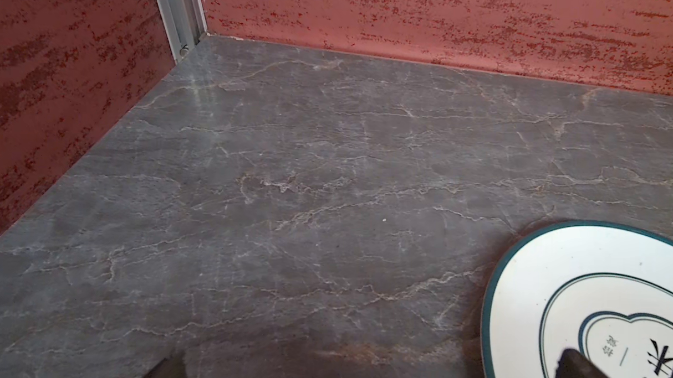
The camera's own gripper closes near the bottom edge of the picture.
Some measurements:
- sideways offset the teal-banded plate at (595,287) vs gripper
[centimetres] Use signs: + is left.
= -13.7
- Along the approach direction, how far is the teal-banded plate at (595,287) past the fingertips, in centimetres?
= 10.8
